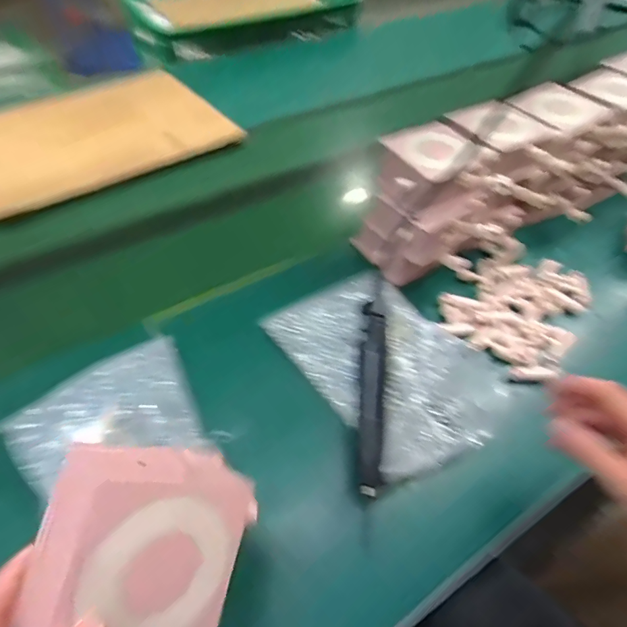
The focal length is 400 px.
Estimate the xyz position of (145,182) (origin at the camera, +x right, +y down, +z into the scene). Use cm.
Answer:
(-36.2, -28.3, 85.8)

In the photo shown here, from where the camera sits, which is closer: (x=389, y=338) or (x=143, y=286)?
(x=389, y=338)

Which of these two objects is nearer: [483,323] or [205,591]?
[205,591]

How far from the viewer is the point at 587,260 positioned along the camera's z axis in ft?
2.174

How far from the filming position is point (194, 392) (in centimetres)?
48.8

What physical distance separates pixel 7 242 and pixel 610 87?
42.50 inches

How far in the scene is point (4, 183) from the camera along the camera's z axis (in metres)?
0.726

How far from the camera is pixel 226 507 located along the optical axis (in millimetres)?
261

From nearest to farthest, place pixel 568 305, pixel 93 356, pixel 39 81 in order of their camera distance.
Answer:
pixel 568 305
pixel 93 356
pixel 39 81

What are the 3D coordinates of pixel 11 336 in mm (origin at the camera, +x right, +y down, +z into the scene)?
(-569, 44, 751)

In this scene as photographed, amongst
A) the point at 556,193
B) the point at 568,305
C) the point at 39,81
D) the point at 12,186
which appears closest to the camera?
the point at 568,305

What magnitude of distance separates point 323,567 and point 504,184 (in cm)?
46.4

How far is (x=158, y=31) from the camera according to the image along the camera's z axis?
1.120 m

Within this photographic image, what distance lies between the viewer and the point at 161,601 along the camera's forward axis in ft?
0.758

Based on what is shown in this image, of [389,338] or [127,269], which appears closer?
[389,338]

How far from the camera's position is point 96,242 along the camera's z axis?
84.7 centimetres

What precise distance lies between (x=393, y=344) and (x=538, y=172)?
296mm

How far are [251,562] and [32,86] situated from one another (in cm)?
230.6

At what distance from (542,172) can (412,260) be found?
197mm

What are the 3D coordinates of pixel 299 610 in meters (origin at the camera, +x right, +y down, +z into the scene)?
(-0.015, 0.314, 0.422)

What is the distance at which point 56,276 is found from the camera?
809 mm

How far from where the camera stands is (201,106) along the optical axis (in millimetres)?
821

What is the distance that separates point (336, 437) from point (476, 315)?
0.813ft
